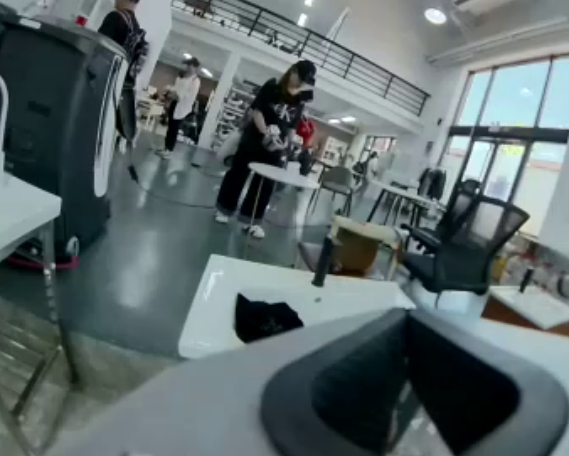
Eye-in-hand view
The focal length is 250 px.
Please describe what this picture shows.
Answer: The picture shows a bright, spacious indoor workspace with tall windows and an upper railing, where several people stand among white tables and assorted chairs.
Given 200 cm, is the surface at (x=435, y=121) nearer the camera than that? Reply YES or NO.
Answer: NO
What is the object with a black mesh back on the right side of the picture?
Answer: It is an office chair.
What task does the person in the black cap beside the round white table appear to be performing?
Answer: Handling items at the table.
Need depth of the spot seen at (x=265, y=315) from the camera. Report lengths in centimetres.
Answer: 58 cm
